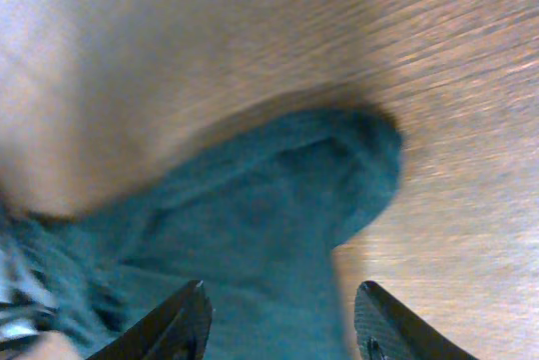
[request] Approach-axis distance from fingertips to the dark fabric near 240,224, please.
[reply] Approx. 10.9 centimetres
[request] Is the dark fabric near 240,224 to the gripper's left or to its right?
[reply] Left
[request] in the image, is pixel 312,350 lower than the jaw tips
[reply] Yes
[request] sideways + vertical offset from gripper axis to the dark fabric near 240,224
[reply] Left 2.7 centimetres and down 4.4 centimetres
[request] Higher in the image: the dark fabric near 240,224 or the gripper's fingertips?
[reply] The dark fabric near 240,224
